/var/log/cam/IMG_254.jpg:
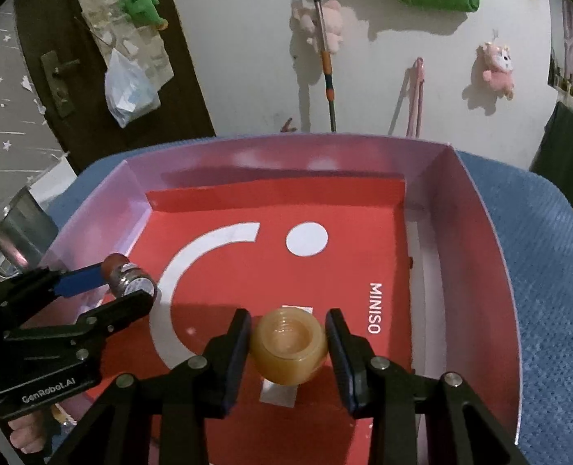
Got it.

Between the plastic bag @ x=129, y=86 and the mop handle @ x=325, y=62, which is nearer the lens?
Pretty sure it's the plastic bag.
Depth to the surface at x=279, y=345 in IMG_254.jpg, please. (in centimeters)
Somewhere near 9.8 centimeters.
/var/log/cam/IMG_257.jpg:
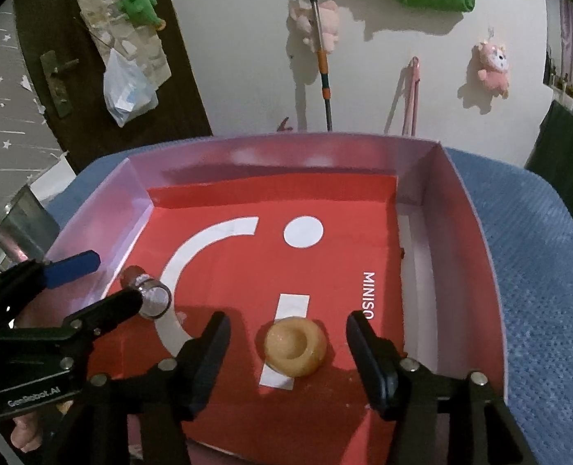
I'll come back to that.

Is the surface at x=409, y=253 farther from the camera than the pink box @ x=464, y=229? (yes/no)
yes
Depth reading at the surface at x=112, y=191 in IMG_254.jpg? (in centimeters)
Maybe 22.1 centimeters.
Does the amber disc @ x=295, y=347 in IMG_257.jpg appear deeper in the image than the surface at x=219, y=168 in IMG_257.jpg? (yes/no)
no
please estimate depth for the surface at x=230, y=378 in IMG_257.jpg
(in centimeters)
Maybe 13.5 centimeters.
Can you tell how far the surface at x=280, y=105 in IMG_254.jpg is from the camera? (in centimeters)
The surface at x=280, y=105 in IMG_254.jpg sits about 114.3 centimeters away.
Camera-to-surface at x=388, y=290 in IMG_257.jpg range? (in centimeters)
15.6 centimeters or so.
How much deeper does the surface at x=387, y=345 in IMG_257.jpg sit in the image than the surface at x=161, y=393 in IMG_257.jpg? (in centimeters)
The surface at x=387, y=345 in IMG_257.jpg sits 2.6 centimeters further back.
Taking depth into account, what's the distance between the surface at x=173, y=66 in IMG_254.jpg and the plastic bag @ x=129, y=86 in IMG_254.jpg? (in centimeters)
The distance is about 40.4 centimeters.
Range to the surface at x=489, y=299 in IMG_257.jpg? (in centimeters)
Maybe 7.9 centimeters.
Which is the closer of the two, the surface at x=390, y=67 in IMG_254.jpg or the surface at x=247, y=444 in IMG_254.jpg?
It looks like the surface at x=247, y=444 in IMG_254.jpg is nearer.
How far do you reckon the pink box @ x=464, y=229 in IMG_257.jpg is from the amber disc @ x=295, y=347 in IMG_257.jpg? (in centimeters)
About 11.6 centimeters, straight-line.
